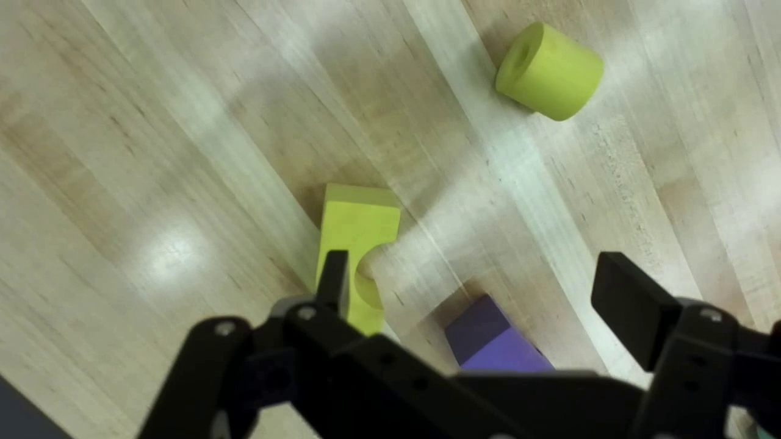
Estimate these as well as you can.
Query: Jaw opening for the yellow block at (549, 75)? Roughly is fine.
Result: 47 mm
Query: Any idea how far the yellow block at (549, 75) is from the purple block at (489, 346)? Roughly is fine.
Result: 143 mm
Query: Of the purple block at (489, 346) and the yellow block at (549, 75), which is a longer way from the camera?
Result: the purple block
